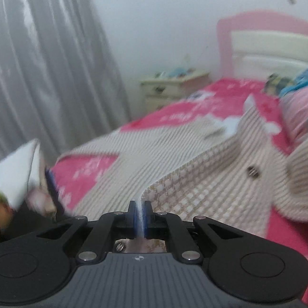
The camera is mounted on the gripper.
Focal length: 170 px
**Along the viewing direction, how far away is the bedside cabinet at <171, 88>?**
134.5 centimetres

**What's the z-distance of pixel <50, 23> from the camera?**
97.3 centimetres

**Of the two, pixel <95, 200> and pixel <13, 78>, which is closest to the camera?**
Pixel <95, 200>

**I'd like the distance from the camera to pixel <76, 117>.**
141.3 centimetres

